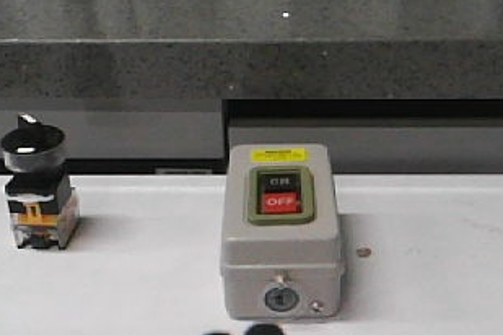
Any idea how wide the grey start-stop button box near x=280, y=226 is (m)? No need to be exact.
I'd say 0.06 m.

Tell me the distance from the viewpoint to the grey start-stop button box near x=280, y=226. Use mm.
383 mm from the camera.

